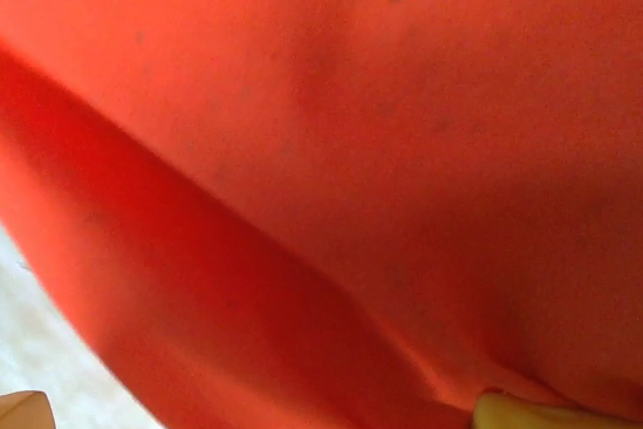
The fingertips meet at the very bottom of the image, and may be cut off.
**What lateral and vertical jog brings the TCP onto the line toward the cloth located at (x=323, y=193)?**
0.012 m to the right and 0.037 m up.

